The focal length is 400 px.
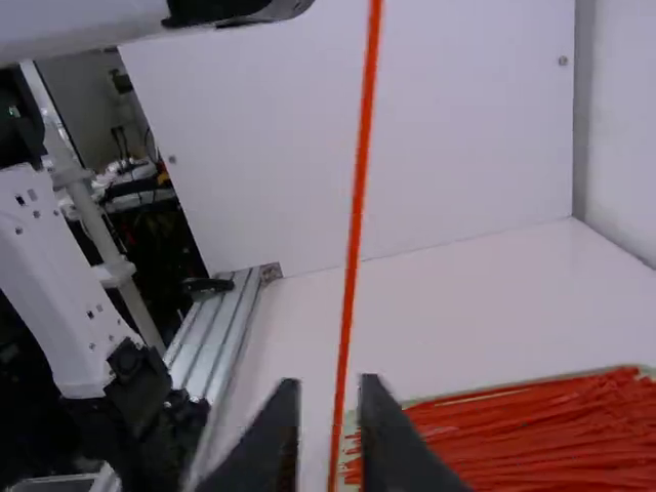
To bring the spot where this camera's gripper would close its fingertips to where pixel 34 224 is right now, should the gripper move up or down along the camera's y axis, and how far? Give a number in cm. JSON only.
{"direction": "up", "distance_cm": 5.4}

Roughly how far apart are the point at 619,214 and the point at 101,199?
1802 millimetres

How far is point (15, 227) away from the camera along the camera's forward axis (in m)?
0.287

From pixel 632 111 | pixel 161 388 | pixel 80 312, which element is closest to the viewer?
pixel 80 312

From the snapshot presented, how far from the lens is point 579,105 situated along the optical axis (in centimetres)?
72.9

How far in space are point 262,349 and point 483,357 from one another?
0.340 meters

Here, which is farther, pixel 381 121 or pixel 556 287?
pixel 381 121

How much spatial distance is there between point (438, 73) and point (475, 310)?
41.5 cm

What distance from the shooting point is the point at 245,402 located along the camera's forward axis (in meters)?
0.078

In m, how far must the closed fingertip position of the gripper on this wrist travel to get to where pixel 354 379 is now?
0.483

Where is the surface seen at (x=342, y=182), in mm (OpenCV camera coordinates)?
(26, -133, 788)

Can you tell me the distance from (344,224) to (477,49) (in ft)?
1.294

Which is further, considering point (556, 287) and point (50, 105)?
point (50, 105)

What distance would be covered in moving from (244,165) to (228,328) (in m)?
0.310

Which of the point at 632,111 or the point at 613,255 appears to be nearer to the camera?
the point at 632,111

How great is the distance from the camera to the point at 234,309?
2.410ft

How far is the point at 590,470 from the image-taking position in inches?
14.34

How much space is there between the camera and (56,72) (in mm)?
1352

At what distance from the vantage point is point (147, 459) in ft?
1.249

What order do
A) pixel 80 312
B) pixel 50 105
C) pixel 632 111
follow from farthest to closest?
pixel 50 105 → pixel 632 111 → pixel 80 312

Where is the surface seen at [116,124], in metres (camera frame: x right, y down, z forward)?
(-0.862, -0.511, 1.614)

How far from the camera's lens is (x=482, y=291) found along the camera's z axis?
0.666 metres

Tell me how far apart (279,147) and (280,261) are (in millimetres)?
243

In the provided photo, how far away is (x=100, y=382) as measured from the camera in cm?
33.6

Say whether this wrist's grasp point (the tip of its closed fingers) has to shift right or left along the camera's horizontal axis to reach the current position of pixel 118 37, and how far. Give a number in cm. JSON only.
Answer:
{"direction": "left", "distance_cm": 11.1}

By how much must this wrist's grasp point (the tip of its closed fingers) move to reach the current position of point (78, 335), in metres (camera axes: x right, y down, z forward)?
(-0.204, 0.034, 0.228)

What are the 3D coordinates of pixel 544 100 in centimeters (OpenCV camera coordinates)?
(39.3, -27.3, 72.7)
